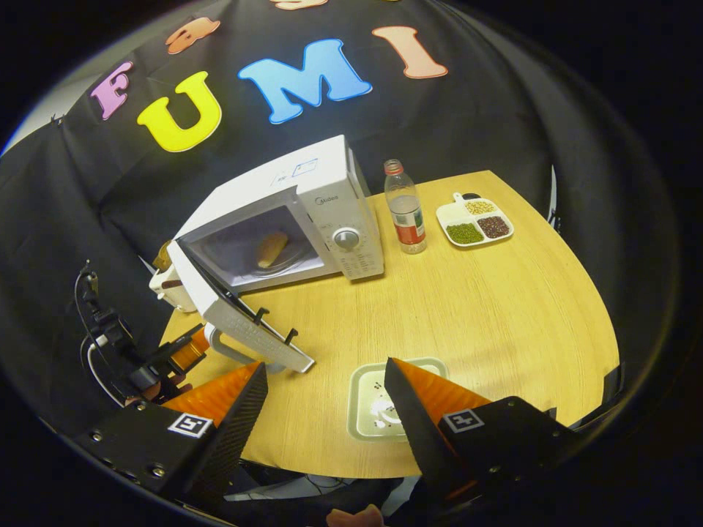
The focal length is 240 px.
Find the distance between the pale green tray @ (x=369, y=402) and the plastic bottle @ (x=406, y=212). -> 36.4cm
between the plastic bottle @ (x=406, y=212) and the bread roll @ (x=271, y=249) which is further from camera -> the bread roll
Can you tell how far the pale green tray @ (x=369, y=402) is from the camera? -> 29.6cm
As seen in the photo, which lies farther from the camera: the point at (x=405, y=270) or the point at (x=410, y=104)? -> the point at (x=410, y=104)
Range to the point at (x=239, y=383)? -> 10.4cm
